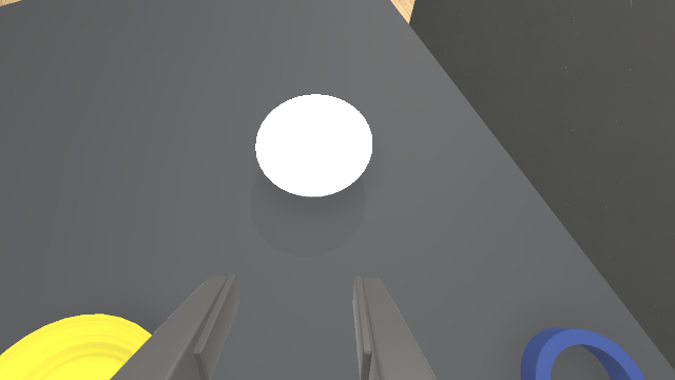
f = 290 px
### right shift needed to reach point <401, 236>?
yes

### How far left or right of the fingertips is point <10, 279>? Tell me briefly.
Just about 342 millimeters left.

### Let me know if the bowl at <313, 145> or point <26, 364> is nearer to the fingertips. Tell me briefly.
Closer one's the bowl at <313, 145>.

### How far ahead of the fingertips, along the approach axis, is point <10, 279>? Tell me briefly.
181 millimeters from the fingertips.

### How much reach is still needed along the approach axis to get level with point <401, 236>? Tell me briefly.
Point <401, 236> is 205 millimeters ahead.

